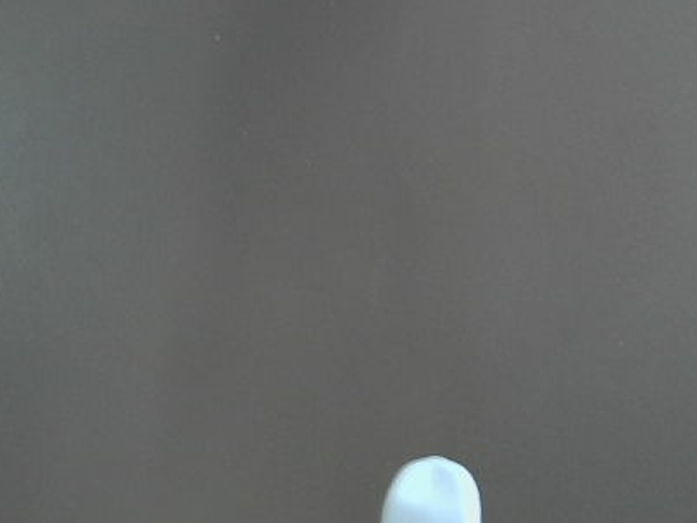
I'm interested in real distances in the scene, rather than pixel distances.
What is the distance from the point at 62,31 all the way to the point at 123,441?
23.1 centimetres

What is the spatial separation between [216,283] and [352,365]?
0.241ft

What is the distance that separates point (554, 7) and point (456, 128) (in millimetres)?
67

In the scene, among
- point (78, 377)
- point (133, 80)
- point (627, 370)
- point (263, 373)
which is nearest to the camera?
point (627, 370)

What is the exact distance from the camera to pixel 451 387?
0.957 feet

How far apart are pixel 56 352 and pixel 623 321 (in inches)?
9.40

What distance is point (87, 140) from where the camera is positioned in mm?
396

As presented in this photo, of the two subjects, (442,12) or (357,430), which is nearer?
(357,430)

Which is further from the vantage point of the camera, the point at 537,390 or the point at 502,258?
the point at 502,258

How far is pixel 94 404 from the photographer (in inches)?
13.24

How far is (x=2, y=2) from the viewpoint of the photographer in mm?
456

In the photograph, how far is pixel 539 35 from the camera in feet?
1.112

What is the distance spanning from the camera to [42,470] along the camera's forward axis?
33.1 centimetres

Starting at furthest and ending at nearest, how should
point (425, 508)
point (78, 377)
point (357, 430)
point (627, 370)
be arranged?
point (78, 377)
point (357, 430)
point (627, 370)
point (425, 508)

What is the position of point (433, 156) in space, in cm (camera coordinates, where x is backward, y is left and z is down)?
(-33.2, -3.5, -4.3)

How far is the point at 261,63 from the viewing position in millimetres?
380

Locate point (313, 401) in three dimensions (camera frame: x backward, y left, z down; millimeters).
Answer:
(-306, 14, 54)

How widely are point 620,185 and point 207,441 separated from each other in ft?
0.614

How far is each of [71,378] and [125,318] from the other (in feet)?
0.114

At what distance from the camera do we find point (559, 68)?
1.081ft

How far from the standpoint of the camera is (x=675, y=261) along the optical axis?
285mm

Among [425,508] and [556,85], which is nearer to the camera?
[425,508]

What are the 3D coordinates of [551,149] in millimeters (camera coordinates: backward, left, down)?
(-317, -80, -44)
